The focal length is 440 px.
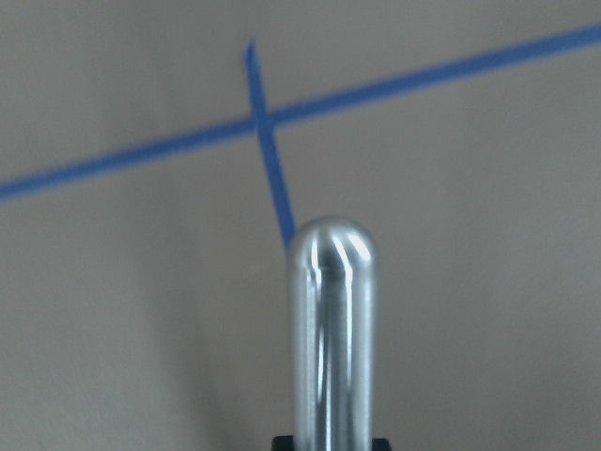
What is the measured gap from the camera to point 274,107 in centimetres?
29.9

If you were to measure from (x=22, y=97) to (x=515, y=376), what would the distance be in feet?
1.307

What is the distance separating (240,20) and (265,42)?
0.074 feet

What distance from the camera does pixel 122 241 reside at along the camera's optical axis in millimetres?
310

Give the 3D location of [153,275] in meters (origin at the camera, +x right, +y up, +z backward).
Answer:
(-0.105, -0.034, -0.311)

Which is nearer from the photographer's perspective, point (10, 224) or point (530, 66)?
point (530, 66)

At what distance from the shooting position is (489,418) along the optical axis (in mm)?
306

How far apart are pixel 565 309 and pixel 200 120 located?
283 mm

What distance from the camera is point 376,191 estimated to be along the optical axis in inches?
11.81

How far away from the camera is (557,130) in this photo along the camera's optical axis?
0.957 ft

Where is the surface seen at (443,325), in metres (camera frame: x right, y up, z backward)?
(0.099, -0.068, -0.303)

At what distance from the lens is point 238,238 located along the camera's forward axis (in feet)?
1.005

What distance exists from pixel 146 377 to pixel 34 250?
12.3 cm

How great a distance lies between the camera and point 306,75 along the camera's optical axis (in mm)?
297

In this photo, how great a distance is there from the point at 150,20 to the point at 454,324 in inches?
11.70

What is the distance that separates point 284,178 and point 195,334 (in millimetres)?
127

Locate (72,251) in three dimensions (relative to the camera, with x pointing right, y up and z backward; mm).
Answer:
(-164, -17, -313)

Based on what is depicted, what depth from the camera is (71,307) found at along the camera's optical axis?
316 mm

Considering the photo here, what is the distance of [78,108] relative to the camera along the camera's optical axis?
0.307 m
